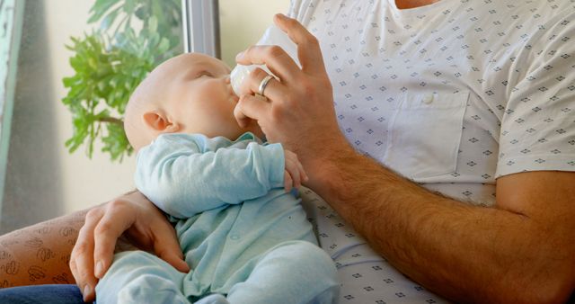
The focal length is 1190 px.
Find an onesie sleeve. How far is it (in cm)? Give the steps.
Position in the image: (205, 174)
Edges: (137, 175), (282, 170)
Apparent size = √((282 − 137)² + (175 − 170)²) = 145 px
True size ≈ 14.3 cm
Distance from the camera = focal length × true size / apparent size = 1190 × 14.3 / 145 = 117.4 cm
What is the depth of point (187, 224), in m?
1.201
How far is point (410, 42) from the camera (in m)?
1.342
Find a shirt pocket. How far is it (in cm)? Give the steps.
Position in the image: (426, 135)
Edges: (404, 175), (447, 93)
Apparent size = √((447 − 404)² + (175 − 93)²) = 93 px
True size ≈ 10.0 cm
Distance from the camera = focal length × true size / apparent size = 1190 × 10.0 / 93 = 128.0 cm
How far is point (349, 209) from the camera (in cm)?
123.7
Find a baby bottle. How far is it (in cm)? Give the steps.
Position in the image: (265, 40)
Edges: (231, 83), (287, 36)
Apparent size = √((287 − 231)² + (83 − 36)²) = 73 px
True size ≈ 9.0 cm
Distance from the camera = focal length × true size / apparent size = 1190 × 9.0 / 73 = 146.7 cm
